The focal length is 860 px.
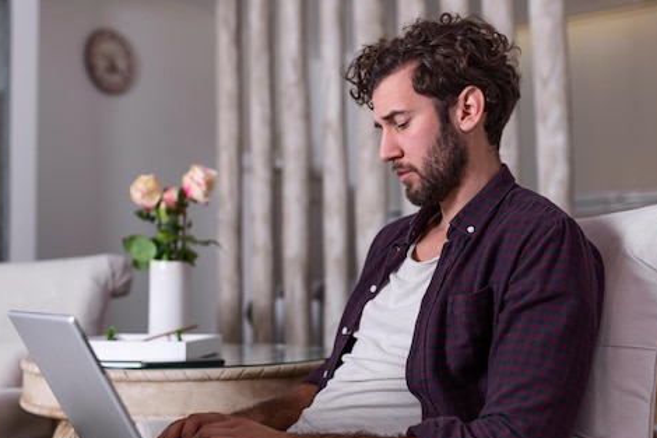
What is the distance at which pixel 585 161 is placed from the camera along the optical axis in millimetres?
6149

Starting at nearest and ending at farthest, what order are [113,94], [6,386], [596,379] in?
1. [596,379]
2. [6,386]
3. [113,94]

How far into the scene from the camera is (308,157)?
3.13 meters

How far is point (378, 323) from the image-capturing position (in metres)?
1.50

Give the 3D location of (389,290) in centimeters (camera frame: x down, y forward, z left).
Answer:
(13, 154, -11)

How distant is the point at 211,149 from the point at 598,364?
13.0 feet

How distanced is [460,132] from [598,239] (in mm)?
283

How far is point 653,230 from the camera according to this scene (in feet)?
4.40

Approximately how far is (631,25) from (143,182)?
4.55 meters

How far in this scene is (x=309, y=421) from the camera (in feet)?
4.77

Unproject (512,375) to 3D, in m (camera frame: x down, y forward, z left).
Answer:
(0.20, 1.13, -0.24)

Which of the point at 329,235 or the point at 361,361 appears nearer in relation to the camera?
the point at 361,361

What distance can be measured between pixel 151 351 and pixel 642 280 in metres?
1.03

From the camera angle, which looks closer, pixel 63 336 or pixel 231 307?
pixel 63 336

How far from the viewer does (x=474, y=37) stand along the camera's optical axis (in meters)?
1.49

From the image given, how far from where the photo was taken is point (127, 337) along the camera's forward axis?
2.09m

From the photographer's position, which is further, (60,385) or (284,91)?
(284,91)

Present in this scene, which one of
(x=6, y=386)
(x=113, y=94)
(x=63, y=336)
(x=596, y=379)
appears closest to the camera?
(x=63, y=336)

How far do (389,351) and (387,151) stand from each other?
1.11ft

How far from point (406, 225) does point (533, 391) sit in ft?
2.11

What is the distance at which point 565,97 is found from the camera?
264 cm

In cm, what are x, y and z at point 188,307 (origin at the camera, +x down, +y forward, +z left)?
(25, 242, 40)

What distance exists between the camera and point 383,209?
2.90 meters
